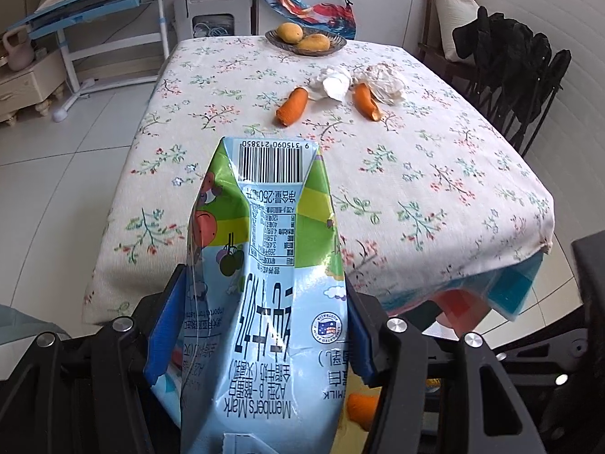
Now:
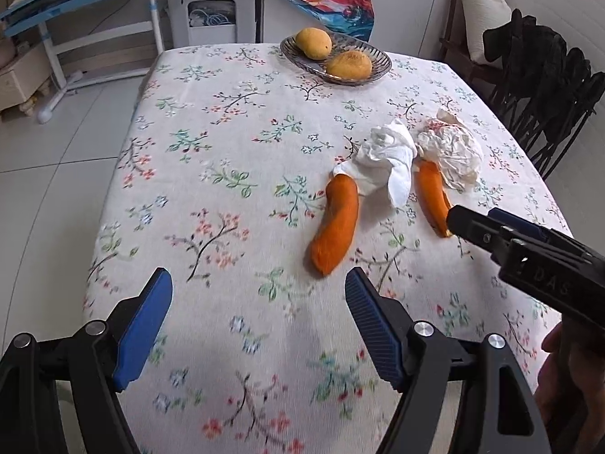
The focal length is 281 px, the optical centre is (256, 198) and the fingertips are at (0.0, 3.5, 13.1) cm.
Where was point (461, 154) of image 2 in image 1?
[385, 79]
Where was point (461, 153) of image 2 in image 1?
[386, 78]
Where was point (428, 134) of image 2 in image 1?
[362, 71]
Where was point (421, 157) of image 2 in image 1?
[356, 83]
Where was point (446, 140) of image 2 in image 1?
[374, 71]
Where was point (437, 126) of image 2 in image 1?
[370, 67]
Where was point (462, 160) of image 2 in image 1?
[386, 83]
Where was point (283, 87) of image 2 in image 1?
[266, 57]
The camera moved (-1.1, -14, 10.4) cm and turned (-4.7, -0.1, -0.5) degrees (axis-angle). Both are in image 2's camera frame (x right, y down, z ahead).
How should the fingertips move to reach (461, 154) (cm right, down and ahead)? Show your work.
Same point in image 1: (385, 79)
Lens distortion: too large to triangulate
Estimated depth ~ 19.9 cm
Right of the camera ~ 18.3 cm
Down from the camera ~ -4.0 cm
Offset = (right, down, depth) - fingertips = (18.3, -4.0, 19.9) - (0.0, 3.5, 13.1) = (18.3, -7.5, 6.8) cm
Would the fingertips close on that exact spot? no
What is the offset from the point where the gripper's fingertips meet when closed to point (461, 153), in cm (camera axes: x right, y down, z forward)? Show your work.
Same point in image 1: (386, 78)
Lens distortion: too large to triangulate
Estimated depth ~ 19.8 cm
Right of the camera ~ 18.2 cm
Down from the camera ~ -4.0 cm
Offset = (right, down, depth) - fingertips = (18.2, -4.0, 19.8) - (0.0, 3.5, 13.1) = (18.2, -7.5, 6.7) cm
Would the fingertips close on that exact spot? no
